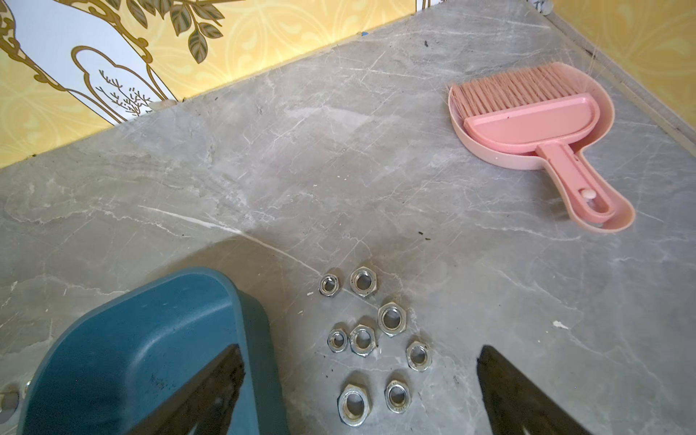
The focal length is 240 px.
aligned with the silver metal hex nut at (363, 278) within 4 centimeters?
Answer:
Nope
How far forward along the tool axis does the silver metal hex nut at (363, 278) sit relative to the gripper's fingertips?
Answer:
~12.0 centimeters
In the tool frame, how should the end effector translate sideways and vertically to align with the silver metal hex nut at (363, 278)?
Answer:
0.7 centimeters to the right and 6.2 centimeters down
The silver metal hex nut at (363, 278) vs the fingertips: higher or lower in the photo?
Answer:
Higher
